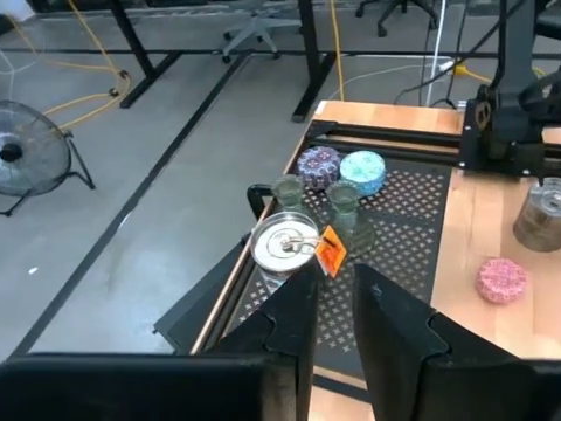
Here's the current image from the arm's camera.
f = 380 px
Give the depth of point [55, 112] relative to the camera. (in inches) 115.6in or so.
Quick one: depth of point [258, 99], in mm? About 2522mm from the camera.
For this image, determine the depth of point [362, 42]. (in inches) About 109.3in.
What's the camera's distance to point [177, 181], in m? 2.132m or so.
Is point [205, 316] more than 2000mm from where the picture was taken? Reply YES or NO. NO.
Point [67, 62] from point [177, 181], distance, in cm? approx 220.9cm
